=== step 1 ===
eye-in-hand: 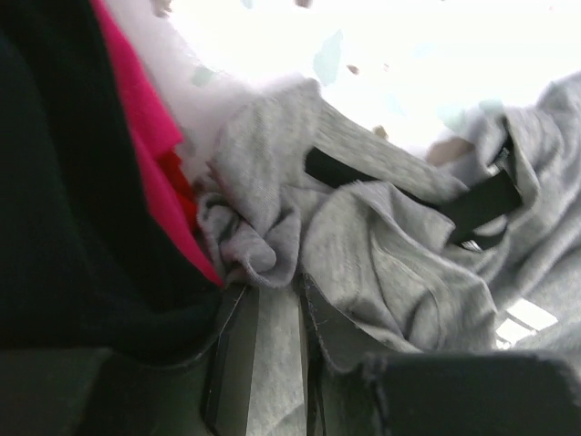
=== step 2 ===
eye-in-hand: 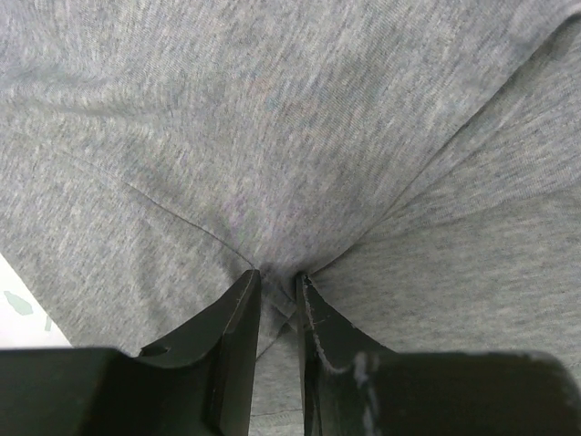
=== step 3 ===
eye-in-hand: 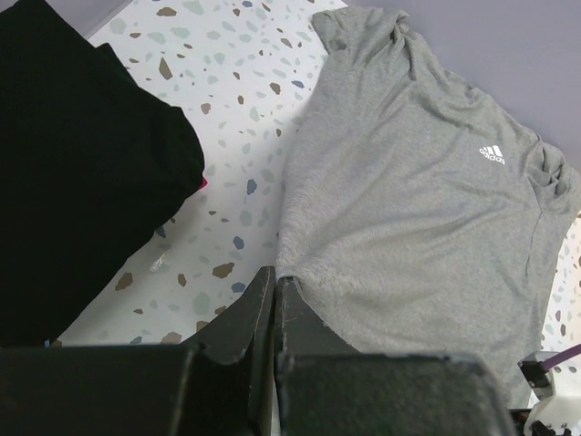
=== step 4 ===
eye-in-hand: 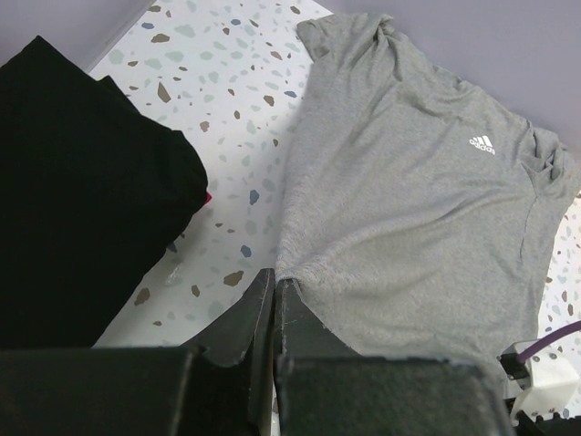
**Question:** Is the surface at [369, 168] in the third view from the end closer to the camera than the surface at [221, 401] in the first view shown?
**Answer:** No

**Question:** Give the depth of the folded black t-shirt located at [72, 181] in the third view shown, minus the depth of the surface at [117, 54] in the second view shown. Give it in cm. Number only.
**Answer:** 14.9

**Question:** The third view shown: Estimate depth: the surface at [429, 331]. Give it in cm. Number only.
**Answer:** 47.0

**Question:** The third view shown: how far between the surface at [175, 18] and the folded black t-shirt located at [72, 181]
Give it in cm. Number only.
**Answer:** 30.9

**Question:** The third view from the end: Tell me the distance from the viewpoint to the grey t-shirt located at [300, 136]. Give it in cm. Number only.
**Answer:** 12.8

